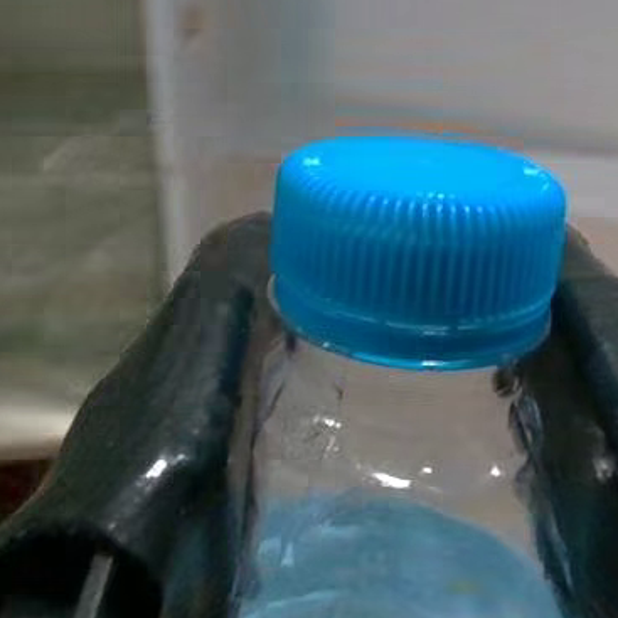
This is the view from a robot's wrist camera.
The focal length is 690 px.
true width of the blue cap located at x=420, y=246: 2.9 cm
